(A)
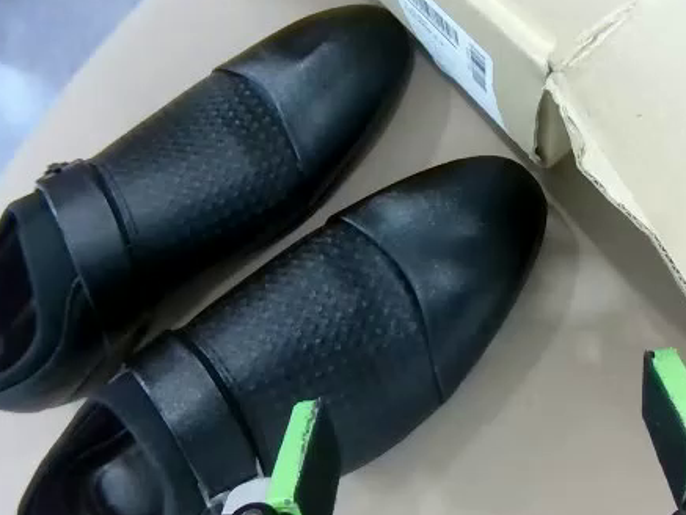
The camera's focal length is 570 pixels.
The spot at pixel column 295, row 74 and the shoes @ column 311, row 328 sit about 4.2 in from each other.
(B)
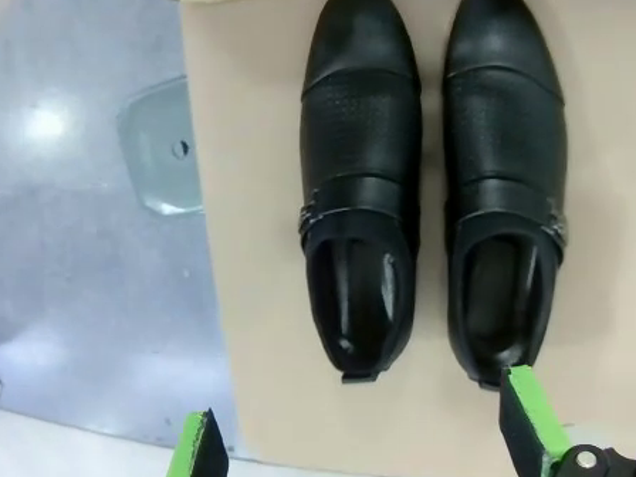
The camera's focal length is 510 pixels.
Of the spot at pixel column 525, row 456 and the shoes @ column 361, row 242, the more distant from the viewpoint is the shoes @ column 361, row 242.
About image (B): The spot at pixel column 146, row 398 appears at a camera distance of 69.1 in.
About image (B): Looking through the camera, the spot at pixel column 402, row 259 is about 12.2 in away.
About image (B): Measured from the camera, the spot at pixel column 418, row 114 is 13.0 in away.
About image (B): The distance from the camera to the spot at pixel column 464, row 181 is 12.0 in.
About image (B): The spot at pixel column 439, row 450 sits 17.7 in from the camera.
